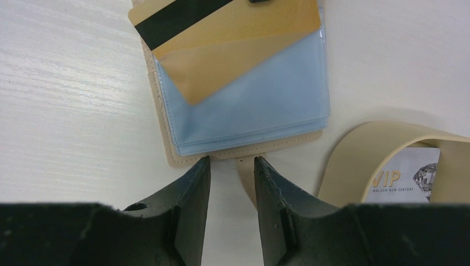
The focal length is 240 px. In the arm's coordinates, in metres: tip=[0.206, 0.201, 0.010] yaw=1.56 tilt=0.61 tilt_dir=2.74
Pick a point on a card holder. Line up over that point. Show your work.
Card holder: pixel (260, 106)
Spot straight below the gripper: (229, 157)
Error right in the picture ~ 0.017 m
Error up in the picture ~ 0.034 m
Picture right, in the arm's axes = (cos(yaw), sin(yaw)) = (cos(1.56), sin(1.56)) = (0.011, 1.000)
Picture up, in the arm's axes = (-sin(yaw), cos(yaw)) = (-1.000, 0.011)
Move = error right * picture right + error up * picture up = 0.017 * (0.011, 1.000) + 0.034 * (-1.000, 0.011) = (-0.034, 0.017) m
New position = tip + move = (0.206, 0.201) + (-0.034, 0.017) = (0.172, 0.218) m
Distance to move = sqrt((-0.034)**2 + 0.017**2) = 0.038 m
Lined up already (within 0.02 m)? 0.038 >= 0.02, so no
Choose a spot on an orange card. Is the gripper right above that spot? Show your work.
Orange card: pixel (233, 50)
Spot straight below the gripper: (229, 157)
Error right in the picture ~ 0.000 m
Error up in the picture ~ 0.065 m
Picture right, in the arm's axes = (cos(yaw), sin(yaw)) = (cos(1.56), sin(1.56)) = (0.011, 1.000)
Picture up, in the arm's axes = (-sin(yaw), cos(yaw)) = (-1.000, 0.011)
Move = error right * picture right + error up * picture up = 0.000 * (0.011, 1.000) + 0.065 * (-1.000, 0.011) = (-0.065, 0.001) m
New position = tip + move = (0.206, 0.201) + (-0.065, 0.001) = (0.141, 0.202) m
Distance to move = sqrt((-0.065)**2 + 0.001**2) = 0.065 m
Lined up (within 0.02 m)? 0.065 >= 0.02, so no
